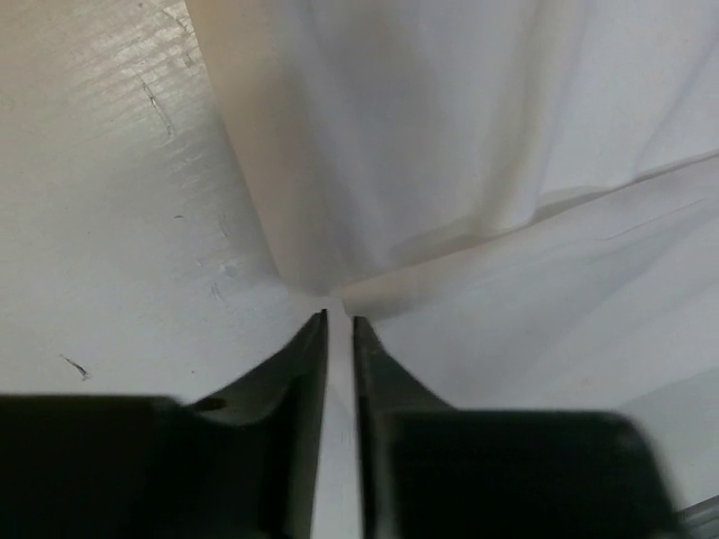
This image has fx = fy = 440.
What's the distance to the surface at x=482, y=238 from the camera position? About 6.6 inches
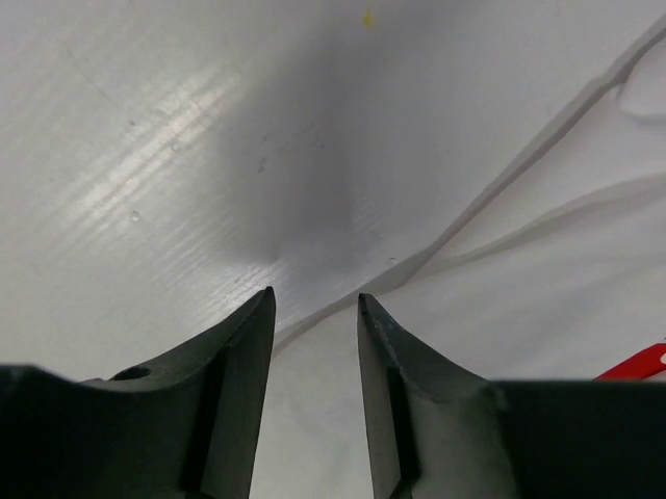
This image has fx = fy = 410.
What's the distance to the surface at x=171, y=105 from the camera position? About 5.4 inches
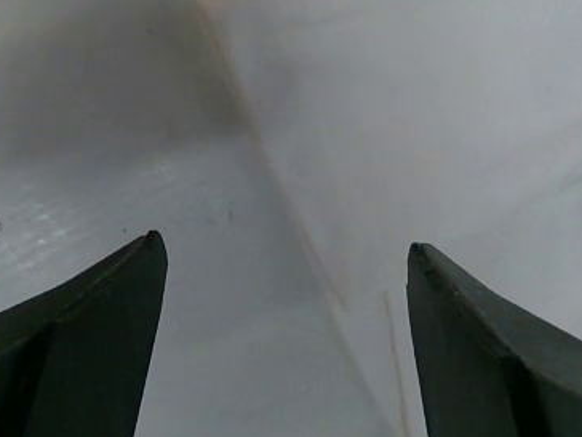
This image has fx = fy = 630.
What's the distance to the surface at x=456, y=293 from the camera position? About 4.3 inches
